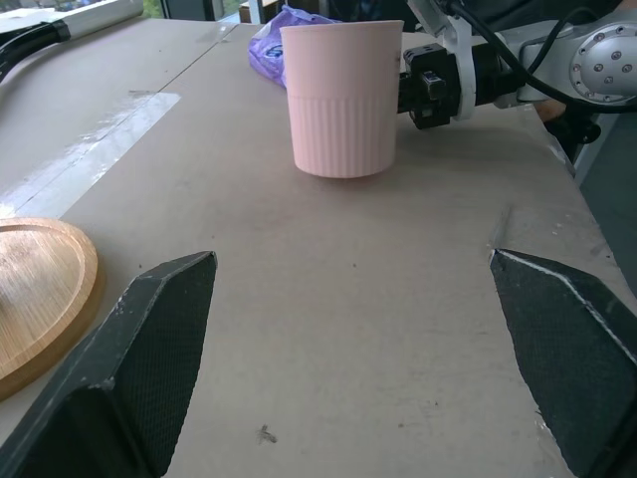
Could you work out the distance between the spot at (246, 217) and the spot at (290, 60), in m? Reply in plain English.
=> The distance from the spot at (246, 217) to the spot at (290, 60) is 0.107 m.
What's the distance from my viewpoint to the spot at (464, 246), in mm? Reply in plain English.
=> In this image, the depth of the spot at (464, 246) is roughly 245 mm.
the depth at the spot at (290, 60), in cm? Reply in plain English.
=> Looking through the camera, the spot at (290, 60) is about 25.5 cm away.
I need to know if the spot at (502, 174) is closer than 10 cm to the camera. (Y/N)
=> N
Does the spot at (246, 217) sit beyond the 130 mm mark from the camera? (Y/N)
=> Y
